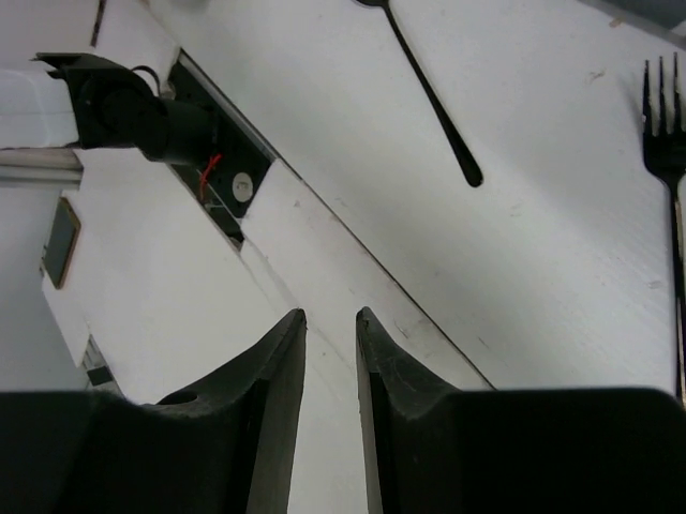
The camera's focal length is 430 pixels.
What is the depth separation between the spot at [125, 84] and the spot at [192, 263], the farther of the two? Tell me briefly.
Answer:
About 16 centimetres.
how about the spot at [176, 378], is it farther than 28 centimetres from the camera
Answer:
yes
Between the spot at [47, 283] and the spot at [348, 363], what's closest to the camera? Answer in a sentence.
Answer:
The spot at [348, 363] is in front.
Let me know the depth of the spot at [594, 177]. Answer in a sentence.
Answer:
I'd say 24 centimetres.
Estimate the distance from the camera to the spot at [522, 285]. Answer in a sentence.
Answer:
That's 27 centimetres.
